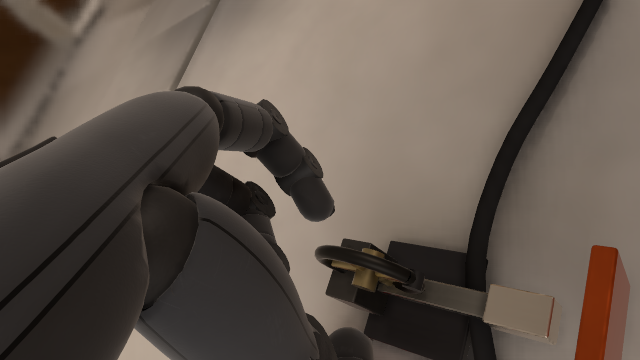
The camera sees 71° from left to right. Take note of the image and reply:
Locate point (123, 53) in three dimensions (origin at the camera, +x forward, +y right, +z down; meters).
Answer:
(0.815, -0.357, -0.230)

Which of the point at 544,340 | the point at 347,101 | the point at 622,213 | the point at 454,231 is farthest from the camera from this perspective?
the point at 347,101

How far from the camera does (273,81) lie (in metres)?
0.690

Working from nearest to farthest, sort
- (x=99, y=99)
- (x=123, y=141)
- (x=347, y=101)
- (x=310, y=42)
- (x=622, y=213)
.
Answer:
(x=123, y=141), (x=622, y=213), (x=347, y=101), (x=310, y=42), (x=99, y=99)

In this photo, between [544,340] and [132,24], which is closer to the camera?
[544,340]

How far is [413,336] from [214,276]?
12.58 inches

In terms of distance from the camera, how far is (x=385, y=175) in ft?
1.582

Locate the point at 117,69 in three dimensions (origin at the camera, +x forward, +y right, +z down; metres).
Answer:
(0.808, -0.365, -0.199)

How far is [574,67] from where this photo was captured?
410 millimetres

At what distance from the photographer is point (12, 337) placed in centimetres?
5.4

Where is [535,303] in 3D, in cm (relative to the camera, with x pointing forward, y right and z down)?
(27.8, 13.3, 7.6)

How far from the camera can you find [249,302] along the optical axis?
88 mm

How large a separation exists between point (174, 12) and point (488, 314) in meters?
0.829

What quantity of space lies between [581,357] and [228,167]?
0.525 metres

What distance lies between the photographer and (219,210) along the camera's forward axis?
0.091 meters

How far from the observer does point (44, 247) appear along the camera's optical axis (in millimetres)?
61

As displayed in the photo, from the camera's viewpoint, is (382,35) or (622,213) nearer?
(622,213)

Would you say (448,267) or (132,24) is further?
(132,24)

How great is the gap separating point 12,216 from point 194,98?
6.7 cm

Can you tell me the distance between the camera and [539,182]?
38.2cm

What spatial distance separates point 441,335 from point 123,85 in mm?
713

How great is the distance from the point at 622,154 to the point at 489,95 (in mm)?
135

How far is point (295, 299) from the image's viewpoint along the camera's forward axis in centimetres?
10.0
